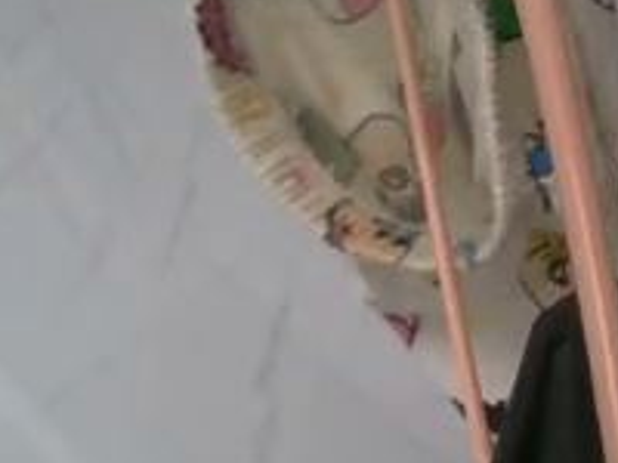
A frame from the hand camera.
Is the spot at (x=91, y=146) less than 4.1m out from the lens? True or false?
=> true
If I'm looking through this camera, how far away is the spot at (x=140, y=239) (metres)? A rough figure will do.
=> 1.77m
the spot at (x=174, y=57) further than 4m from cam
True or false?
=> false
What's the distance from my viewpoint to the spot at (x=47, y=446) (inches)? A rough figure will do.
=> 61in
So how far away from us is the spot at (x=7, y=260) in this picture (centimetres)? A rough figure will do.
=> 185cm
